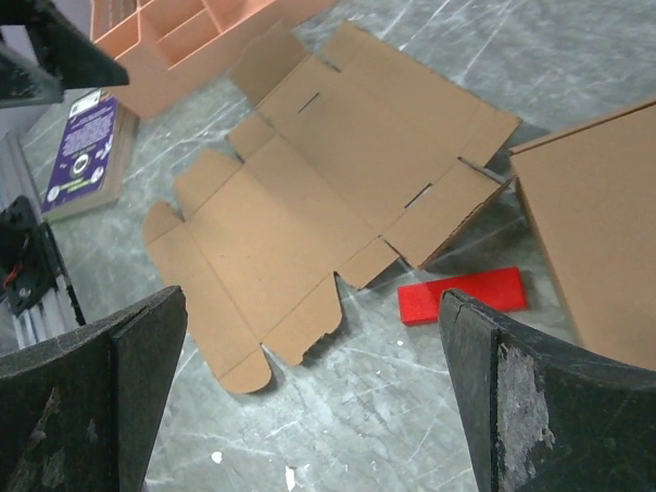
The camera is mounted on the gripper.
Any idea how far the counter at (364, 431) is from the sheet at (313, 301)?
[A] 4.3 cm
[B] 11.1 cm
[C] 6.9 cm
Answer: B
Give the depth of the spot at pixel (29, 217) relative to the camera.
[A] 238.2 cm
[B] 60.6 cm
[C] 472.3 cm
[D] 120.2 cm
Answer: B
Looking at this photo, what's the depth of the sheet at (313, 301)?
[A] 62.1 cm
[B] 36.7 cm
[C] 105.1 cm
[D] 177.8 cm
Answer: B
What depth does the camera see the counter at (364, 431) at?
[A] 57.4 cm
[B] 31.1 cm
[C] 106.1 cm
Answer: B
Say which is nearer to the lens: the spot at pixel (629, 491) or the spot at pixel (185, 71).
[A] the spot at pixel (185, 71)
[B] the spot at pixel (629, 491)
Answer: B
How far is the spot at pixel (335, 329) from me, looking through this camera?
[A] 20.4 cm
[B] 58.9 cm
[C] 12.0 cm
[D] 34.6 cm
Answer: D
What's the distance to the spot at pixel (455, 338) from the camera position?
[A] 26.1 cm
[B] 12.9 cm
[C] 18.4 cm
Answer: B
